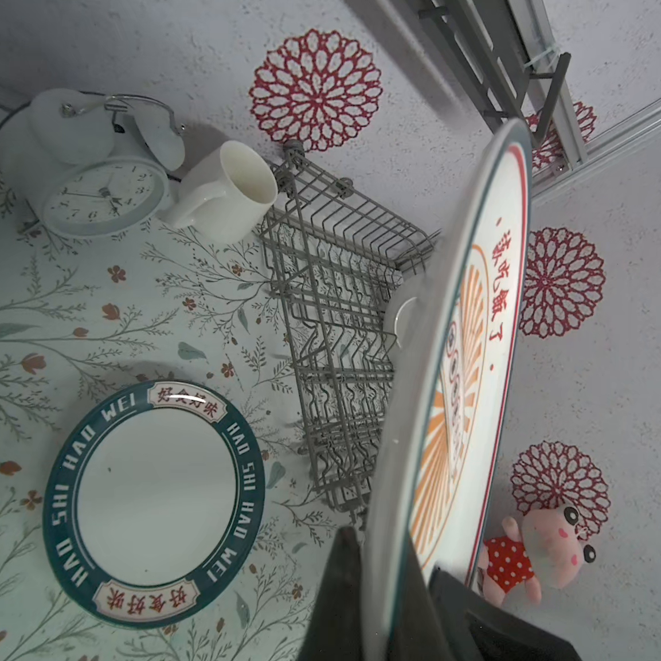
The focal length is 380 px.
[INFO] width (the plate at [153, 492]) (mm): 168
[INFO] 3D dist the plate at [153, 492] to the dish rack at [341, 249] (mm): 459
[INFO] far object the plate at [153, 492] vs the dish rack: dish rack
